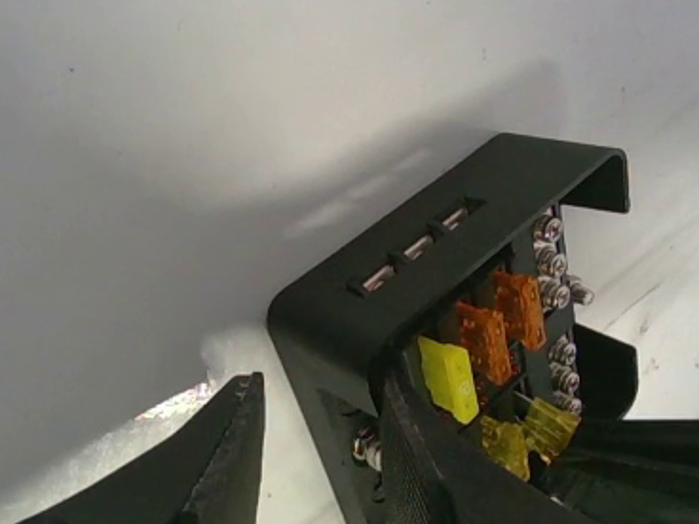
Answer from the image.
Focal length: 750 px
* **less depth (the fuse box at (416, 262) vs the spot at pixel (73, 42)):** the spot at pixel (73, 42)
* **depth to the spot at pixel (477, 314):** 16 centimetres
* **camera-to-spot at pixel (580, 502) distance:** 17 centimetres
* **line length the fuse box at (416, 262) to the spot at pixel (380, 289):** 1 centimetre
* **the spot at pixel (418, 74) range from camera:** 17 centimetres
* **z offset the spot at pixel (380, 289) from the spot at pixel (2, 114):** 3 centimetres
